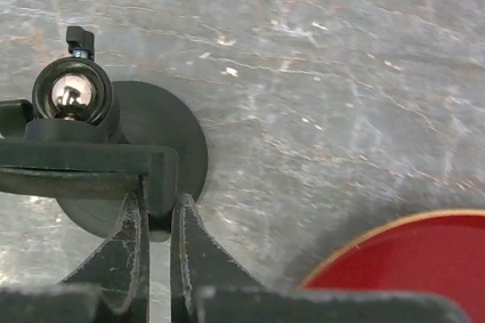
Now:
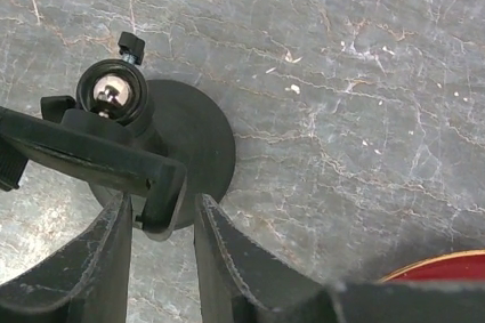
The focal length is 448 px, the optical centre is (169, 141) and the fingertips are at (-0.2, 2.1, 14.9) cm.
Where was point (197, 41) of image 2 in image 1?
[128, 32]
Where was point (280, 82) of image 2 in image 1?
[215, 67]
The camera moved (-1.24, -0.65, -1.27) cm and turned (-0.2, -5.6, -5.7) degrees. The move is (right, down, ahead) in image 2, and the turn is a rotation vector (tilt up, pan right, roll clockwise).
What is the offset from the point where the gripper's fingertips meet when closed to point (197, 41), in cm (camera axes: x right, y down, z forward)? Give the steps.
Same point in image 1: (128, 32)
Lens distortion: small, but there's too little parallax to triangulate reliably
Estimated depth ≈ 34.9 cm
Right of the camera = (x − centre x) × depth / focal length = (197 − 169) × 34.9 / 448 = 2.2 cm
Down from the camera = (y − centre y) × depth / focal length = (41 − 141) × 34.9 / 448 = -7.8 cm
Offset = (right, down, depth) − fingertips = (2.2, -7.8, 34.9) − (-0.2, 2.1, 14.9) = (2.4, -9.9, 20.0) cm
Would closing now pinch that exact spot? no
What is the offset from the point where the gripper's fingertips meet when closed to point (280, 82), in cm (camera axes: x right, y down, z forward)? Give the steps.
Same point in image 1: (215, 67)
Lens distortion: small
With the camera's turn undone = (215, 67) rotated by (0.2, 5.6, 5.7) degrees = (267, 71)
Disparity in x = 267 − 280 = -13 px
Pixels from centre = 267 − 169 = 98 px
Depth = (focal length × move right − pixels from centre × move ahead) / disparity = (448 × (-1.24) − 98 × (-1.27)) / (-13) = (-555.52 − (-124.46)) / (-13) = -431.06 / (-13) = 33.2 cm
Right of the camera = (x − centre x) × depth / focal length = (280 − 169) × 33.2 / 448 = 8.2 cm
Down from the camera = (y − centre y) × depth / focal length = (82 − 141) × 33.2 / 448 = -4.4 cm
Offset = (right, down, depth) − fingertips = (8.2, -4.4, 33.2) − (-0.2, 2.1, 14.9) = (8.4, -6.5, 18.3) cm
Would closing now pinch that exact spot? no
